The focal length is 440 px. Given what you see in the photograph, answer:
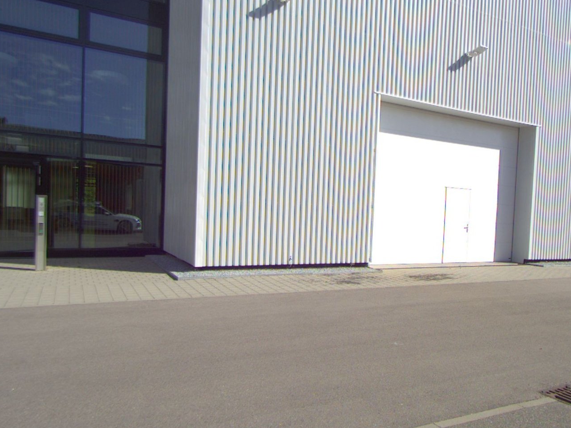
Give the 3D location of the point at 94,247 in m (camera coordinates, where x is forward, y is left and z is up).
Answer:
(12.16, 5.15, -0.89)

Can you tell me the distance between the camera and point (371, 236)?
40.2ft

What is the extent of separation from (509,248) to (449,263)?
12.0 feet

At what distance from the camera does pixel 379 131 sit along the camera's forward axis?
483 inches

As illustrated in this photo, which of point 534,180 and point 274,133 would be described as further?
point 534,180

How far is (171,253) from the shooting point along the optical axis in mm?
11779

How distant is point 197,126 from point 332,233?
4050mm

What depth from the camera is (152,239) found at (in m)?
12.8

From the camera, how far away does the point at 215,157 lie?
31.5 ft

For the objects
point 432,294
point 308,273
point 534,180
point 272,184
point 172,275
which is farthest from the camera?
point 534,180

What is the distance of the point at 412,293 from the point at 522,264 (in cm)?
702

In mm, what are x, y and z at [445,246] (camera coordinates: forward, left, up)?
(13500, -5010, -968)

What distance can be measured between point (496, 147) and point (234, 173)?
9.40 m

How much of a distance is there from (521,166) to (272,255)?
31.2ft

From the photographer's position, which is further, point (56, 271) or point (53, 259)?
point (53, 259)

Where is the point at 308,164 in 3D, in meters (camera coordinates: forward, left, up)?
(10.57, -0.55, 1.13)

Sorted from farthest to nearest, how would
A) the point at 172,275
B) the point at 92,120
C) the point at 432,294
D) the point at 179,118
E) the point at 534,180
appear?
the point at 534,180 > the point at 92,120 > the point at 179,118 > the point at 172,275 > the point at 432,294

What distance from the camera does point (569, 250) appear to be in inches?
601

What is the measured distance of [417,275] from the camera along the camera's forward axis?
9959mm

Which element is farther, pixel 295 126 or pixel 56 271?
pixel 295 126

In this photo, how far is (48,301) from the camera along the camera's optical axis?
634 cm

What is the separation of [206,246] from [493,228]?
9933 mm

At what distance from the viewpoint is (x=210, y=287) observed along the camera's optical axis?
7729 millimetres
